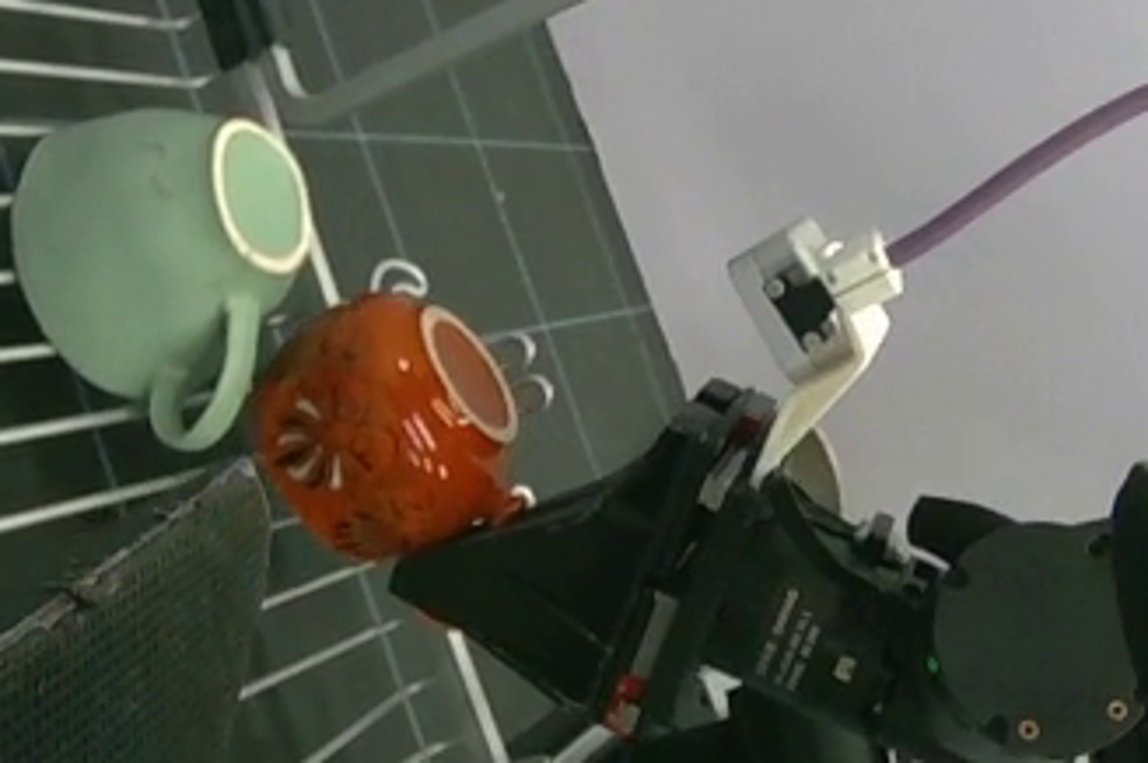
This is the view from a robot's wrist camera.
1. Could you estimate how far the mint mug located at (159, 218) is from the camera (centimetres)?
about 40.2 cm
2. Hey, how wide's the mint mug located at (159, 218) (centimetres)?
about 8.4 cm
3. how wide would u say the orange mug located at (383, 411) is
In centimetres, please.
about 7.7 cm
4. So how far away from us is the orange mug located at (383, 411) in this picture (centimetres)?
about 40.4 cm
